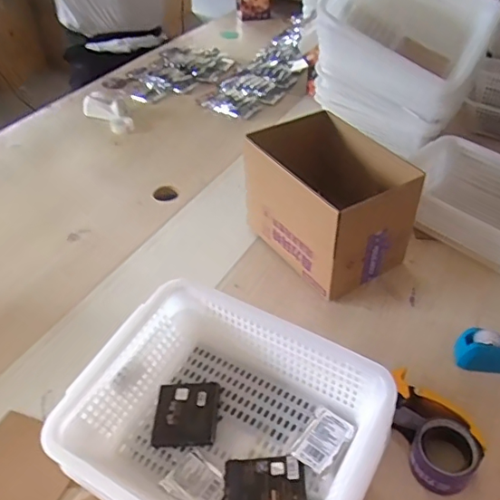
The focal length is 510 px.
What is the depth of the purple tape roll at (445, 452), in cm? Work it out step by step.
Opposite edges: (445, 418), (445, 495)
Real span: about 10.9 cm
Span in the image = 495 - 418 = 77 px
Depth = focal length * real span / span in the image = 510 * 10.9 / 77 = 72.2 cm
